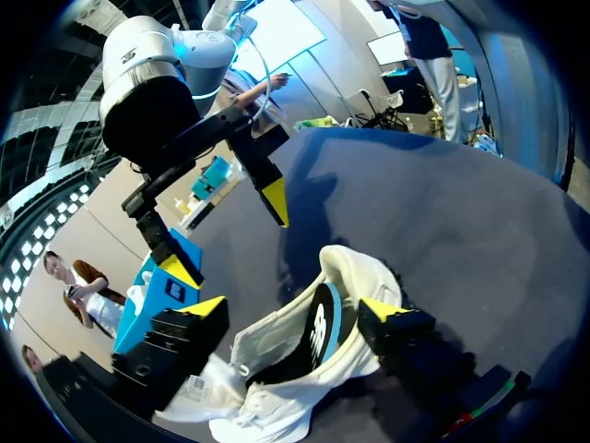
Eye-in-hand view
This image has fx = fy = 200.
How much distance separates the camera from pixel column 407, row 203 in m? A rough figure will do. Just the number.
0.25
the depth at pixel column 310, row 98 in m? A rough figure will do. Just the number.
1.74
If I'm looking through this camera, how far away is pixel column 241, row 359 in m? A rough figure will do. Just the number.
0.13
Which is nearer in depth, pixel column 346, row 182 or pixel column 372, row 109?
pixel column 346, row 182
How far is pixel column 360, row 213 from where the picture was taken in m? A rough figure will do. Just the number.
0.30
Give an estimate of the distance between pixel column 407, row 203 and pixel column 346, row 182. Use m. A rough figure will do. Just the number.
0.15
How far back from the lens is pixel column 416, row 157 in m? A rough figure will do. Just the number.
0.29
